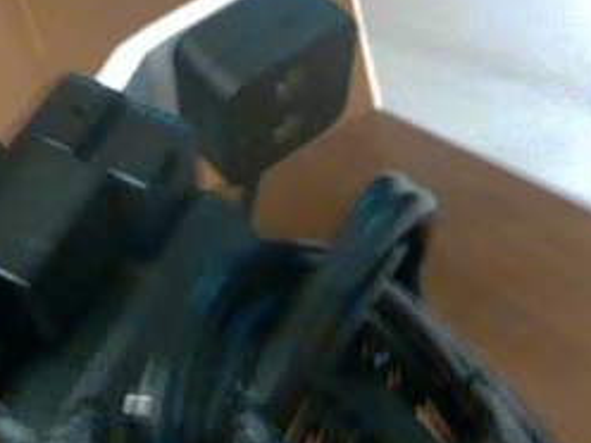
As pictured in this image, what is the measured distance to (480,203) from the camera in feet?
2.909

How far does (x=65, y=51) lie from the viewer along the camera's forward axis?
88.2cm

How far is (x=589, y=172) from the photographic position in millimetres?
814

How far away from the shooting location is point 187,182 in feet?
0.538

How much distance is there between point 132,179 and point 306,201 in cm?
82.4

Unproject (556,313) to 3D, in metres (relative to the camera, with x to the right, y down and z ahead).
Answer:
(0.223, 0.078, 0.722)

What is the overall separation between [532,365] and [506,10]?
1.167ft

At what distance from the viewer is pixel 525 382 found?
66.4 cm

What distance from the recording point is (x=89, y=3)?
875 millimetres

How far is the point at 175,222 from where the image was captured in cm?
16.0

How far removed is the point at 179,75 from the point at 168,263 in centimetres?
5.6

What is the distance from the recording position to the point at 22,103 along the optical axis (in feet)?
2.886

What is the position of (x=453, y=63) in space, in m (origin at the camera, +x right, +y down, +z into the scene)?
(0.181, -0.187, 0.932)

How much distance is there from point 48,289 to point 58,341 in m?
0.013

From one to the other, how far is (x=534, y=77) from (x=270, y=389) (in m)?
0.766

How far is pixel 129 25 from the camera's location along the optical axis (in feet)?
2.983

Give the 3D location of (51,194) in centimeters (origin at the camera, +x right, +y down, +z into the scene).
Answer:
(-4.5, -0.5, 13.9)
